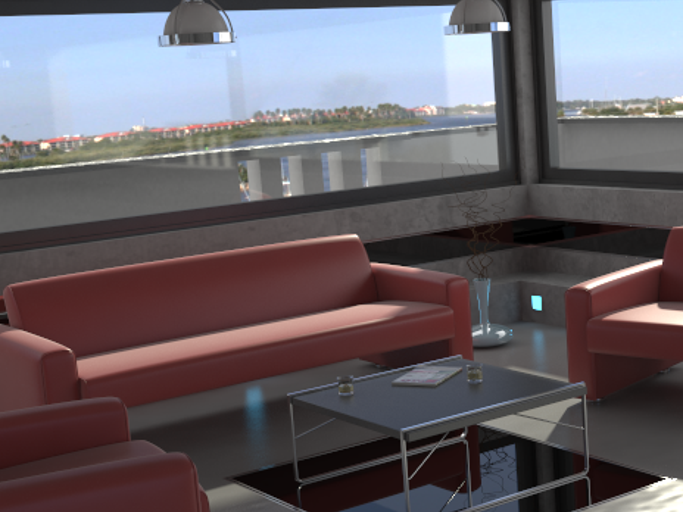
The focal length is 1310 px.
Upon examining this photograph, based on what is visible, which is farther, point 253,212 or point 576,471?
point 253,212

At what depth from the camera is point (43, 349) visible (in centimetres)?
647

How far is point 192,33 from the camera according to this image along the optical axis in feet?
21.6

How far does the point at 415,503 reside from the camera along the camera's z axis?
18.8 feet

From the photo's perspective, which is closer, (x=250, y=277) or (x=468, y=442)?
(x=468, y=442)

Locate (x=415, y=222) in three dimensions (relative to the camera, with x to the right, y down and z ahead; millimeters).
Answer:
(541, -240, 9474)

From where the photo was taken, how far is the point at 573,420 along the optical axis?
22.4ft

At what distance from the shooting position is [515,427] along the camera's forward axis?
6.80 m

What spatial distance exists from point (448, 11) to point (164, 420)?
3885 mm

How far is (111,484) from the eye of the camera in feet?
13.9

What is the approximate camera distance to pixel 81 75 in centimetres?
825

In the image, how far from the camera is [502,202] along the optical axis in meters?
9.89

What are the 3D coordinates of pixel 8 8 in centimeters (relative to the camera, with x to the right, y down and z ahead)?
(-193, -144, 793)

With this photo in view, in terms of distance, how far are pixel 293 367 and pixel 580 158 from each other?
11.9 ft

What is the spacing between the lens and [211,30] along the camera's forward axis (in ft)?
21.7

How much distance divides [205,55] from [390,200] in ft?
5.61

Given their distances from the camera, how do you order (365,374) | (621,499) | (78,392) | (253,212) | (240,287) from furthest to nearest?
(253,212) > (365,374) > (240,287) > (78,392) > (621,499)

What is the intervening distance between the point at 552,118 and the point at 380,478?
4.58 metres

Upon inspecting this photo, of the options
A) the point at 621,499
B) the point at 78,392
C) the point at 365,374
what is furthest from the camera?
the point at 365,374

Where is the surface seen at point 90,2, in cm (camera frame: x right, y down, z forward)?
(-151, -154, 819)

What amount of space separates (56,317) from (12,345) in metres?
0.52

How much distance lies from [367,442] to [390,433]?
1.36m

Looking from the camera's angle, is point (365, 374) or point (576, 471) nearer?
point (576, 471)
